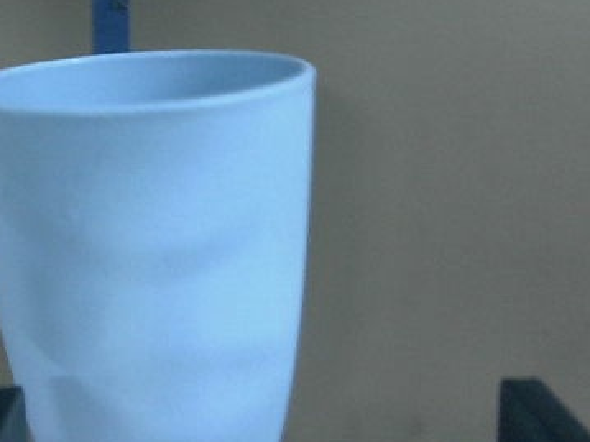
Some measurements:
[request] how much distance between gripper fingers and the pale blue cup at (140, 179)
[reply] 5.3 cm.
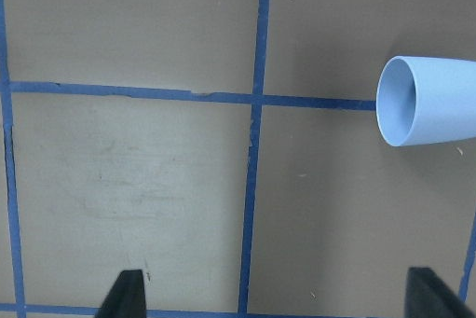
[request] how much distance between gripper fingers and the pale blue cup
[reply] 25.6 cm.
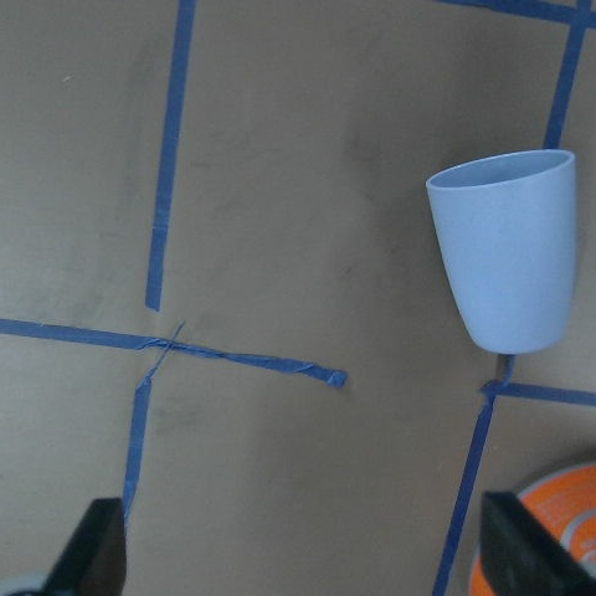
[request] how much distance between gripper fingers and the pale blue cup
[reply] 21.4 cm.
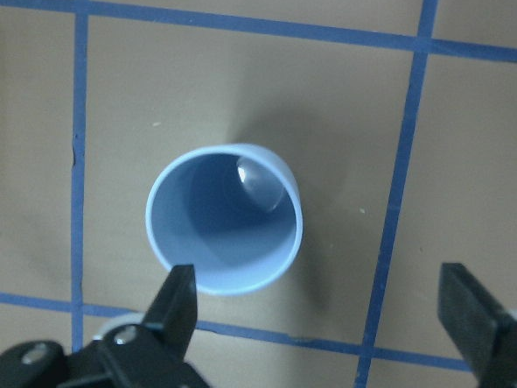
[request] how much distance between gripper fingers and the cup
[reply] 15.1 cm.
